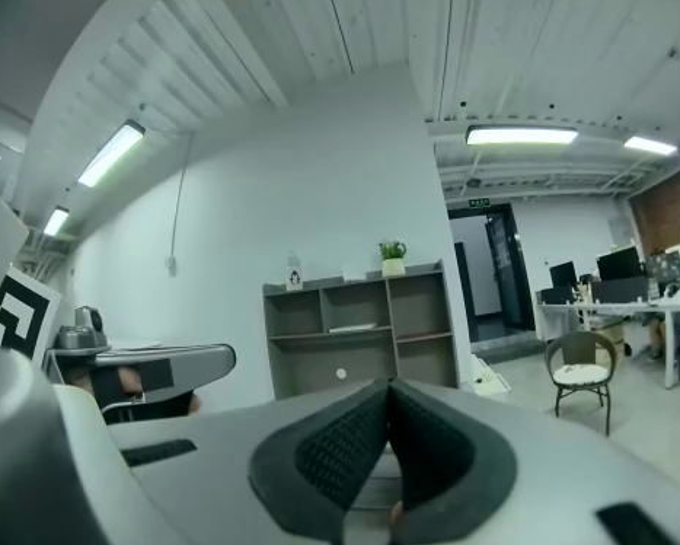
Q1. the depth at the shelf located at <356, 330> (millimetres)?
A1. 933

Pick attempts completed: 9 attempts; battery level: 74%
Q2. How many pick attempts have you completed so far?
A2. I have completed 9 pick attempts.

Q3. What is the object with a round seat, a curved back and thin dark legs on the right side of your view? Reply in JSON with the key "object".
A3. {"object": "chair"}

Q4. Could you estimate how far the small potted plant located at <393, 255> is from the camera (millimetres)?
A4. 931

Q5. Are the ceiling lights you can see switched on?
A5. Yes, they're on.

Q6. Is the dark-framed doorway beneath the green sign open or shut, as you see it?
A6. The doorway beneath the green sign is open.

